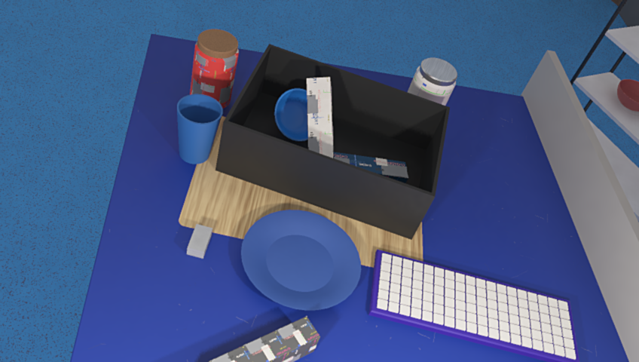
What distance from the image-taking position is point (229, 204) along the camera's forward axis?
3.674ft

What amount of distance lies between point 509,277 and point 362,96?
17.76 inches

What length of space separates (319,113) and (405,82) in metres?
0.394

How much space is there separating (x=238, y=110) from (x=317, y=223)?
0.249 m

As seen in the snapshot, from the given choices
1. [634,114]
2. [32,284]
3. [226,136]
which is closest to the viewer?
[226,136]

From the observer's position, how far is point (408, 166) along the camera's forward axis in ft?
4.238

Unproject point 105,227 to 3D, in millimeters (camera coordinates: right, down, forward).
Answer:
(-345, 75, 1028)

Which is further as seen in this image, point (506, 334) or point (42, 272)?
point (42, 272)

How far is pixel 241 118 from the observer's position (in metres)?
1.212

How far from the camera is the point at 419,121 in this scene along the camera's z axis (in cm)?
129.5

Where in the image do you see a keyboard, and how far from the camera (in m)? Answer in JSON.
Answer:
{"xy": [472, 308], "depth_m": 1.065}

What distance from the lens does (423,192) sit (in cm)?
107.7

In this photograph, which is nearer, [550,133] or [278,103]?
[278,103]

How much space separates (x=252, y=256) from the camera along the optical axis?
3.410 ft

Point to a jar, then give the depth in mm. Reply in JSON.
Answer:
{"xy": [215, 65], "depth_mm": 1187}

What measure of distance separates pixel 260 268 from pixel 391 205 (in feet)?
0.844

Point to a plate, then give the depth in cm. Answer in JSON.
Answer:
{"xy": [301, 259], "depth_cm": 106.8}

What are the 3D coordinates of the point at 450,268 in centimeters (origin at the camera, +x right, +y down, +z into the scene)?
(22.9, 15.4, 111.9)

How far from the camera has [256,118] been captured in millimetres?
1283

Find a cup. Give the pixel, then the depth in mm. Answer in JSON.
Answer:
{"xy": [194, 133], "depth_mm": 1097}

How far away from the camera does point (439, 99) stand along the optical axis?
1.309 meters
